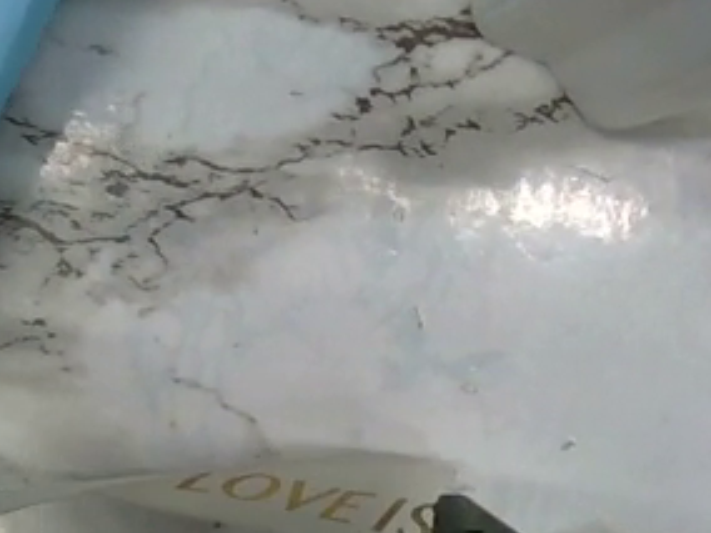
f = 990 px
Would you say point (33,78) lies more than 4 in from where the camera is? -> yep
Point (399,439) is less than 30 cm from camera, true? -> yep
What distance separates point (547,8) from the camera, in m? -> roughly 0.151 m
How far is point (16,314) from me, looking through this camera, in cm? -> roughly 16.8 cm
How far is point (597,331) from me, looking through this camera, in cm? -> roughly 18.2 cm
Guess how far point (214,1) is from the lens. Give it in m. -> roughly 0.172 m
